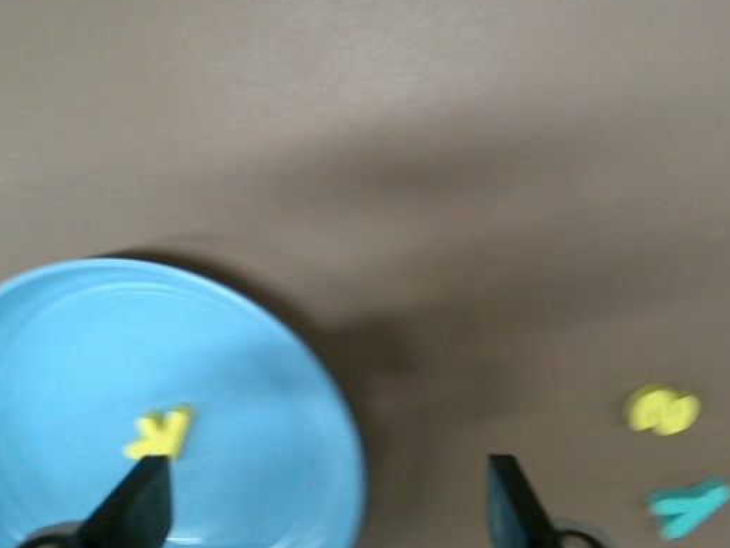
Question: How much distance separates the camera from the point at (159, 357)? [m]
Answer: 0.243 m.

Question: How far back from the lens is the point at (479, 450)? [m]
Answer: 0.259 m.

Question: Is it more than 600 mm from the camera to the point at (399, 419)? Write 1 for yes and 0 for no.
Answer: 0

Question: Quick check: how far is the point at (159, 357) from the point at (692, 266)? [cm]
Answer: 23.2 cm.

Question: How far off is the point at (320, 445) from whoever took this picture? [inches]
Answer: 9.7 in.

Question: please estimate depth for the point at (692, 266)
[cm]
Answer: 22.9 cm.

